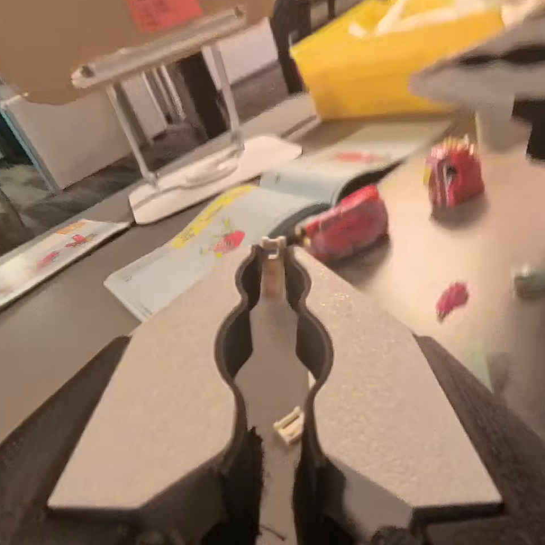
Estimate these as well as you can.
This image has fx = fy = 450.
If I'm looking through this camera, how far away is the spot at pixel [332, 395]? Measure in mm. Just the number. 81
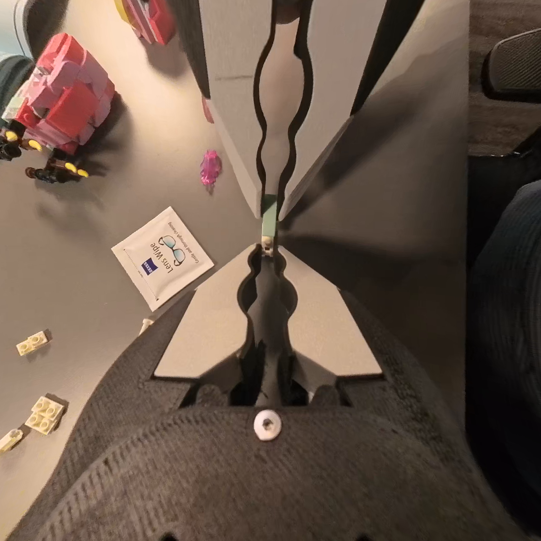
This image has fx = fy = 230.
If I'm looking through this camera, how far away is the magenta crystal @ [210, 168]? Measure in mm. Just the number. 160
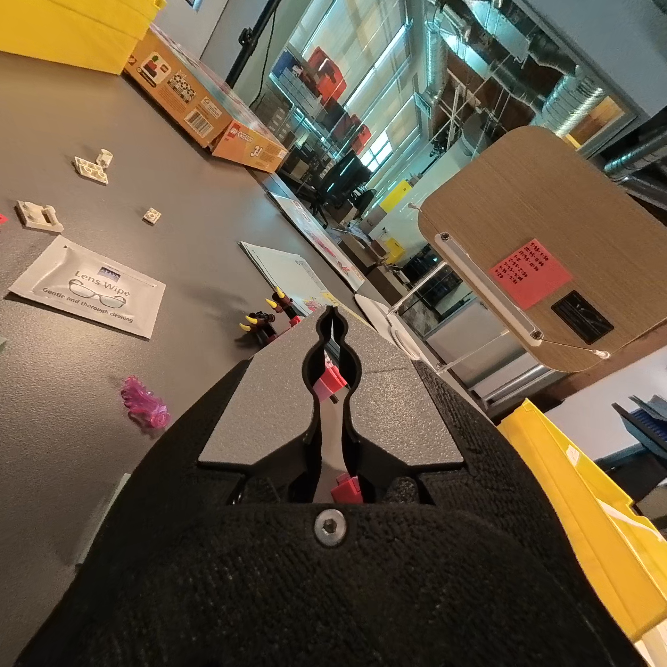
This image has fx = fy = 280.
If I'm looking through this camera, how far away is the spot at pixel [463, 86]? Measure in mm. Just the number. 4403
